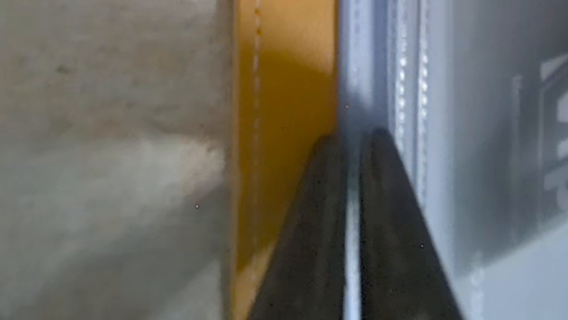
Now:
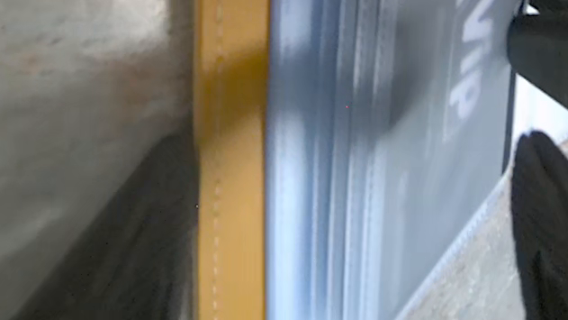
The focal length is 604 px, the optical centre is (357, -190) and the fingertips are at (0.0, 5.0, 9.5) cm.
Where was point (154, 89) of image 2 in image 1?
[219, 162]
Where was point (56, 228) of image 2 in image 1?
[121, 298]
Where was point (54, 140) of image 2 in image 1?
[123, 208]
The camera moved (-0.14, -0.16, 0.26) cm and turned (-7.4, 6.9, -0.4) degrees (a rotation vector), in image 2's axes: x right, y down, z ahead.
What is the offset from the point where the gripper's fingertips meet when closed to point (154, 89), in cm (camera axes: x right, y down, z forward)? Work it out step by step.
Match in image 1: (219, 162)
Lens distortion: small, but non-square pixels can throw off triangulation
Depth by eye ≈ 8.6 cm
Right of the camera ≈ -2.9 cm
Down from the camera ≈ 3.7 cm
Offset = (right, down, depth) - fingertips = (-2.9, 3.7, 8.6) - (0.0, 5.0, 9.5) = (-2.9, -1.3, -0.9) cm
Would the fingertips close on that exact spot? maybe
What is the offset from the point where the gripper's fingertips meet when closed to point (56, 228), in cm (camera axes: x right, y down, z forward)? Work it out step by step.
Match in image 1: (121, 298)
Lens distortion: small
Corrected for the turn = (121, 298) rotated by (7.4, -6.9, 0.4) degrees = (56, 200)
Disparity in y = 200 - 228 = -28 px
Pixels from centre = 200 - (-190) = 390 px
Depth = (focal length × move down - pixels from centre × move ahead) / disparity = (604 × (-0.16) - 390 × 0.26) / (-28) = (-96.64 - 101.4) / (-28) = -198.04 / (-28) = 7.1 cm
Right of the camera ≈ -3.5 cm
Down from the camera ≈ 4.6 cm
Offset = (right, down, depth) - fingertips = (-3.5, 4.6, 7.1) - (0.0, 5.0, 9.5) = (-3.5, -0.4, -2.4) cm
Would the fingertips close on that exact spot? maybe
